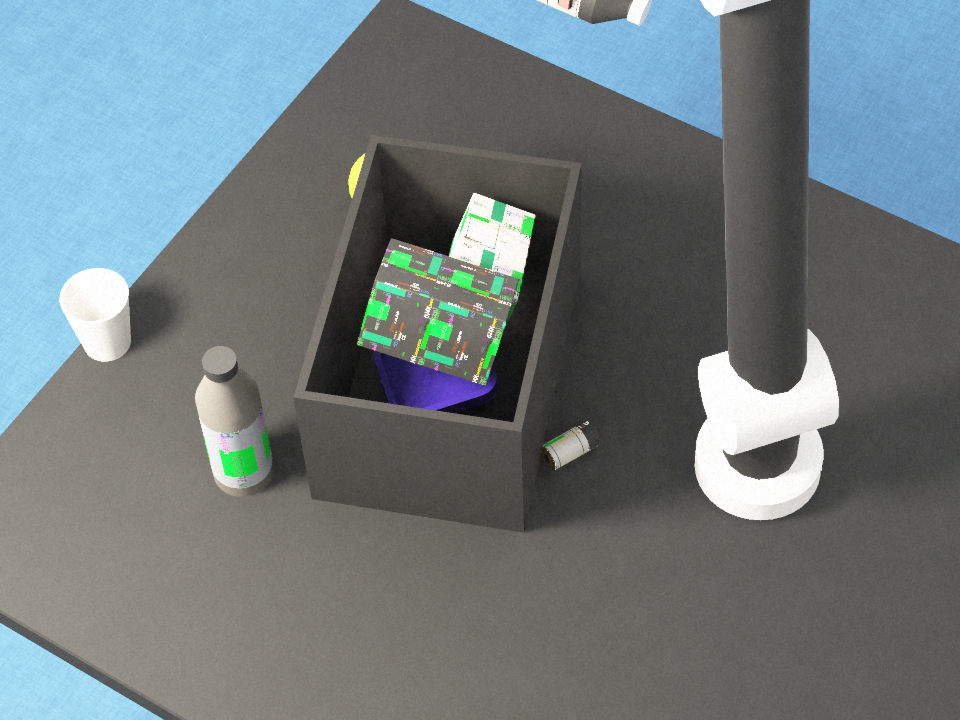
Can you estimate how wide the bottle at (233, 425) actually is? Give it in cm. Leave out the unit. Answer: 5
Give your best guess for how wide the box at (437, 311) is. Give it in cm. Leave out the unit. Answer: 12
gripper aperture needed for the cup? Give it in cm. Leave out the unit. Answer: 6
